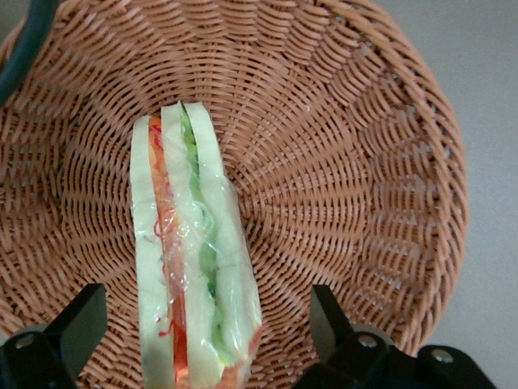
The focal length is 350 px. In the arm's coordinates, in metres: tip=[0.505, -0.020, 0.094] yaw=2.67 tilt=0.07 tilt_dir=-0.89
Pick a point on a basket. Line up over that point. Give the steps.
Basket: pixel (338, 133)
Going straight down, the gripper lands at: (210, 289)
Gap right in the image ≈ 0.075 m
Gap up in the image ≈ 0.071 m
Image right, in the arm's axes = (cos(yaw), sin(yaw)) = (cos(2.67), sin(2.67)) = (-0.891, 0.454)
Image up, in the arm's axes = (-sin(yaw), cos(yaw)) = (-0.454, -0.891)
Move = gap right × image right + gap up × image up = 0.075 × (-0.891, 0.454) + 0.071 × (-0.454, -0.891) = (-0.099, -0.029) m
Goal = tip + move = (0.505, -0.020) + (-0.099, -0.029) = (0.406, -0.049) m
Length of the move = √((-0.099)² + (-0.029)²) = 0.103 m
Lined up before the move (within 0.02 m)? 0.103 ≥ 0.02, so no
